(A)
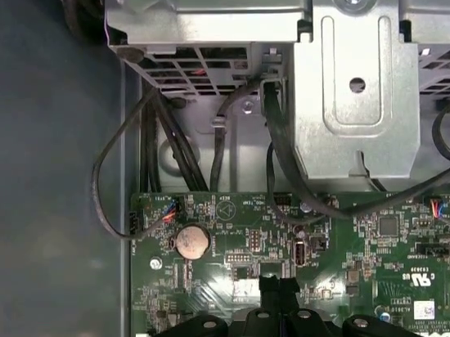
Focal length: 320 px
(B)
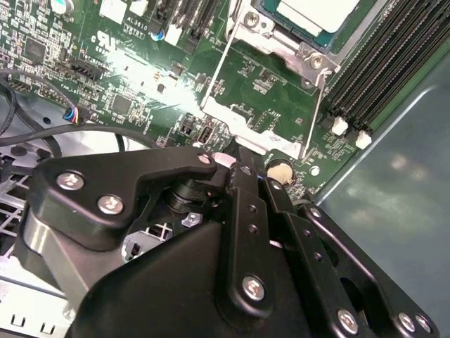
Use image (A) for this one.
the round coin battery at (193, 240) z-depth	7.8 in
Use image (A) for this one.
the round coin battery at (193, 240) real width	0.9 in
